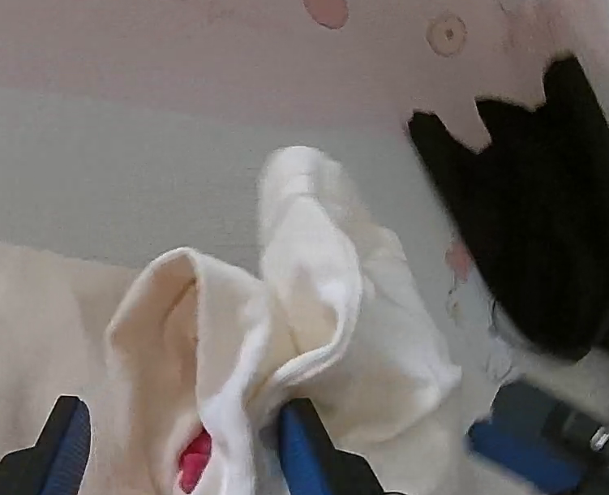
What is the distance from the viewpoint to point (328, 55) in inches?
18.15

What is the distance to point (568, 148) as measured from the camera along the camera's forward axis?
407 mm

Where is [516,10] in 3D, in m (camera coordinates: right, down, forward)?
(0.318, -0.328, 0.607)

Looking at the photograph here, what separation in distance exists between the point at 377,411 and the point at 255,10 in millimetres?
375

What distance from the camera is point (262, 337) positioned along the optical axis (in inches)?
4.41

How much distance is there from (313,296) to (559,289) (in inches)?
14.03

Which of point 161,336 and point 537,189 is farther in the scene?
point 537,189

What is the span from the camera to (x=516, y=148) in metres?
0.45

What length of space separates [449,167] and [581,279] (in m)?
0.16

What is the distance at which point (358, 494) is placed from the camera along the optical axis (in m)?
0.08

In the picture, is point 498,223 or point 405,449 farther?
point 498,223

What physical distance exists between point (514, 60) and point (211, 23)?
1.518ft

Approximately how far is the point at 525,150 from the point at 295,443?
16.73 inches

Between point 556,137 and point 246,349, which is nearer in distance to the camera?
point 246,349

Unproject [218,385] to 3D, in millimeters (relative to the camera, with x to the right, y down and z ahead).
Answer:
(-19, 31, 108)

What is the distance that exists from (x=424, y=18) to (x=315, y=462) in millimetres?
579

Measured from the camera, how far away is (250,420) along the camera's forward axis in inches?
4.26

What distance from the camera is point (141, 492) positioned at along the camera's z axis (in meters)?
0.13

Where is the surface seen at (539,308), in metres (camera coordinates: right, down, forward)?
(0.211, 0.050, 0.405)

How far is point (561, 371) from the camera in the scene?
45.0 cm

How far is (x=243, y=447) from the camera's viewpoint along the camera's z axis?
0.10m
